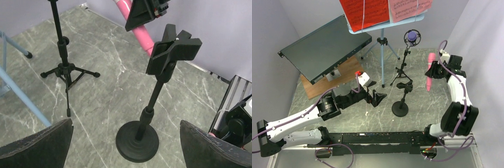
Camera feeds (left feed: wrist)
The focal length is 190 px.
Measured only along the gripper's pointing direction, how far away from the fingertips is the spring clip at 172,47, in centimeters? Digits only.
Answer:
9.7
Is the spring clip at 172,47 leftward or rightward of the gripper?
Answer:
right
